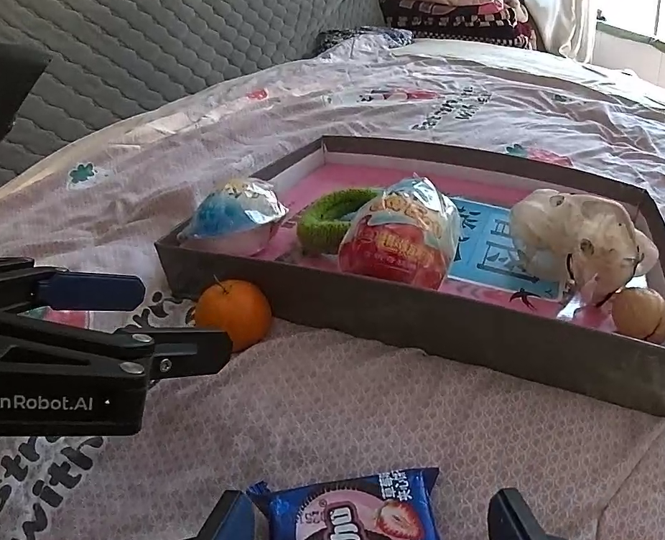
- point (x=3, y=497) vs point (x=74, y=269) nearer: point (x=3, y=497)
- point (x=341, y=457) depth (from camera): 16 cm
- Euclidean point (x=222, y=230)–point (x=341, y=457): 15 cm
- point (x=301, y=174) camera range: 40 cm
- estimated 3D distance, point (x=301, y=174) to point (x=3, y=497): 34 cm
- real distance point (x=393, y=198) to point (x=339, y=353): 8 cm
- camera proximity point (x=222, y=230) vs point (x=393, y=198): point (x=393, y=198)
